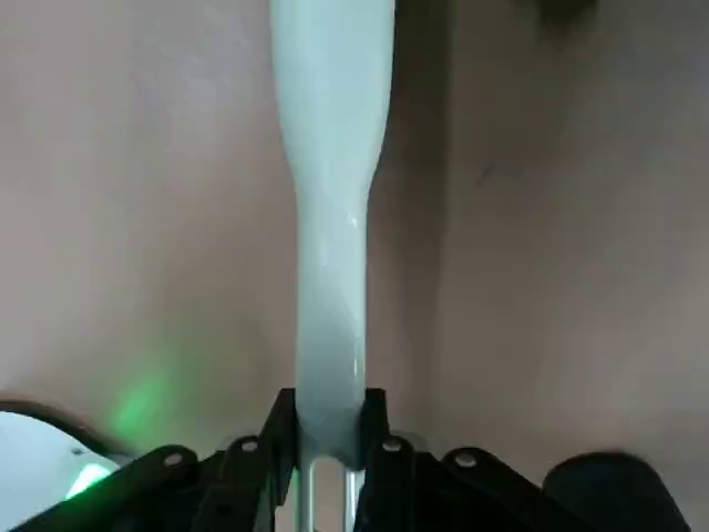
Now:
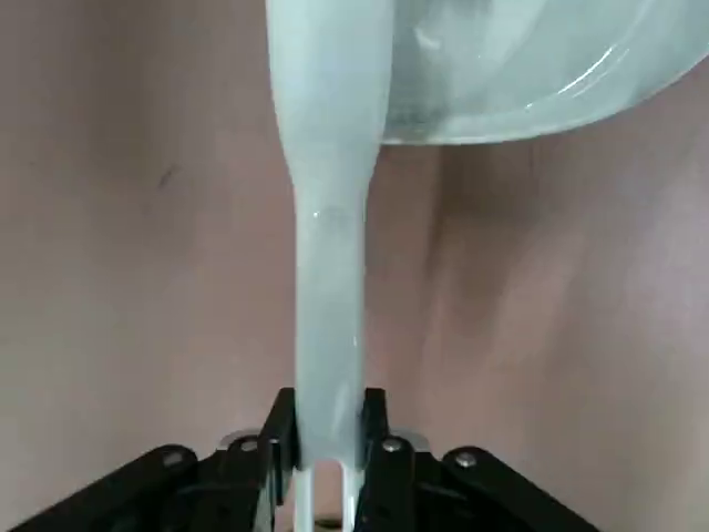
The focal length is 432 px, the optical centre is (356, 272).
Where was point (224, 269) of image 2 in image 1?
[535, 257]
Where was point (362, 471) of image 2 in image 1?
moved
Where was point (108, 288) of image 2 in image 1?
[413, 283]
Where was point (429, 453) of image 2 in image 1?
on the gripper
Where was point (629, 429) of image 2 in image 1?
out of view
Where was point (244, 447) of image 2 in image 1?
on the gripper
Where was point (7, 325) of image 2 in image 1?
hidden
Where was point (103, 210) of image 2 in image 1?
[417, 213]
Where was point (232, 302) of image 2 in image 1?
[537, 285]
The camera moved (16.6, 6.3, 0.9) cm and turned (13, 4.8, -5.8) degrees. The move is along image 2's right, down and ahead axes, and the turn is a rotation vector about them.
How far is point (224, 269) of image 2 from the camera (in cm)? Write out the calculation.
Match in image 1: (535, 257)
Lens distortion: small
With the camera's turn undone = (535, 257) rotated by (-13, -4.8, 5.8) degrees = (493, 371)
Parallax in x = 493 - 224 = 269 px
Pixels from centre = 493 - 356 = 137 px
Depth = (focal length * move right - pixels from centre * move ahead) / parallax = (432 * 16.6 - 137 * 0.9) / 269 = (7171.2 - 123.3) / 269 = 7047.9 / 269 = 26.2 cm
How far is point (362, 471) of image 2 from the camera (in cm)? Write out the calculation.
Match in image 1: it moved, so can't triangulate
Depth ≈ 14.0 cm
